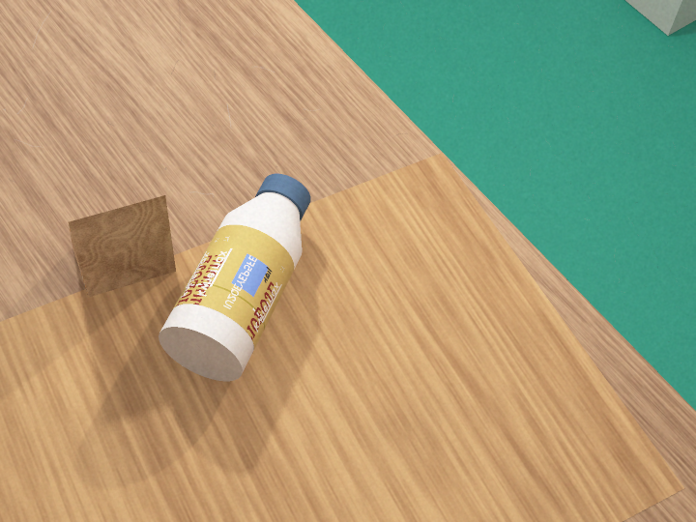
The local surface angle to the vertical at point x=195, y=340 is 0°.
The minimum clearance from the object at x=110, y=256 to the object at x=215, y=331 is 2 centimeters.
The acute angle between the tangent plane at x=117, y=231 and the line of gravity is 0°.
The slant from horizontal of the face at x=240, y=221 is 22°.
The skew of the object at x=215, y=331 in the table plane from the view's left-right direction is 69°.
